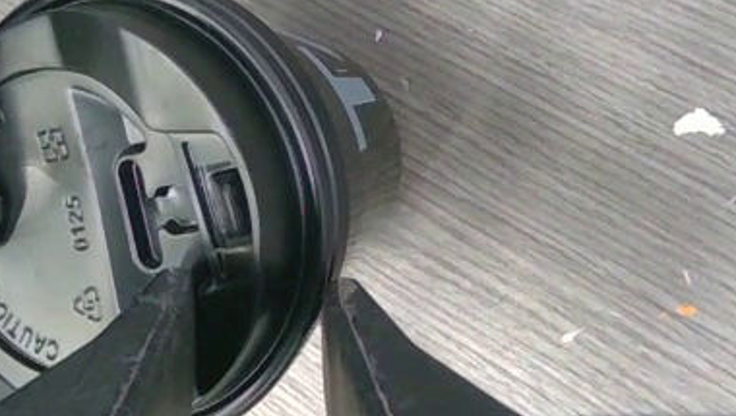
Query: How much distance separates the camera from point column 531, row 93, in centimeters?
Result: 22.0
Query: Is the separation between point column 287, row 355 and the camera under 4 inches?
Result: No
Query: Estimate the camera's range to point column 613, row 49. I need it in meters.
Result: 0.211
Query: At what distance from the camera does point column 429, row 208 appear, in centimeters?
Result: 23.4
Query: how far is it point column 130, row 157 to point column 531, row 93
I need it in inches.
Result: 4.5
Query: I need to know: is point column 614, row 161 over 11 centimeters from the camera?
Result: Yes
